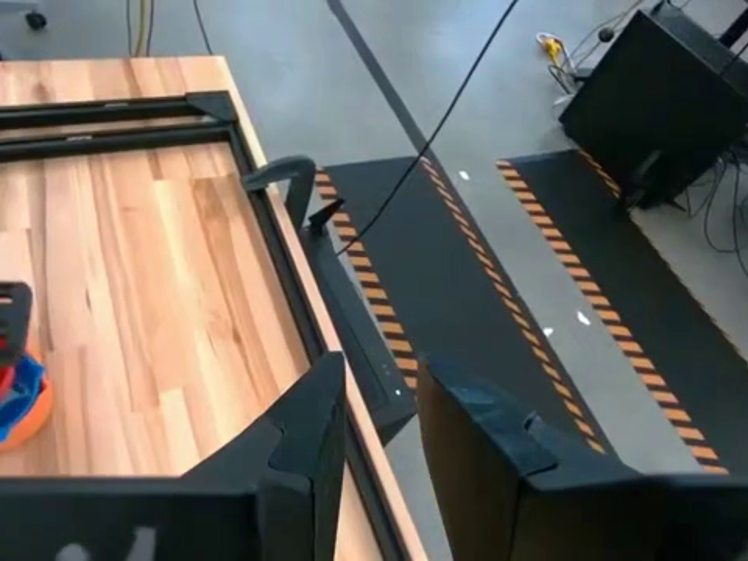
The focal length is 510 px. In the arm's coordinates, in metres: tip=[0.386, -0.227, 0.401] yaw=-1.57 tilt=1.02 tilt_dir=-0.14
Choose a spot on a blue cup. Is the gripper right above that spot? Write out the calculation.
Blue cup: at (11, 409)
Going straight down, the gripper lands: below the picture
Gap right in the picture ≈ -0.202 m
Gap up in the picture ≈ 0.108 m
Picture right, in the arm's axes = (cos(yaw), sin(yaw)) = (cos(-1.57), sin(-1.57)) = (0.001, -1.000)
Picture up, in the arm's axes = (-sin(yaw), cos(yaw)) = (1.000, 0.001)
Move = gap right × picture right + gap up × picture up = -0.202 × (0.001, -1.000) + 0.108 × (1.000, 0.001) = (0.108, 0.202) m
Target = tip + move = (0.386, -0.227) + (0.108, 0.202) = (0.494, -0.025) m
Length of the move = √(0.108² + 0.202²) = 0.229 m
Lined up (within 0.02 m)? 0.229 ≥ 0.02, so no
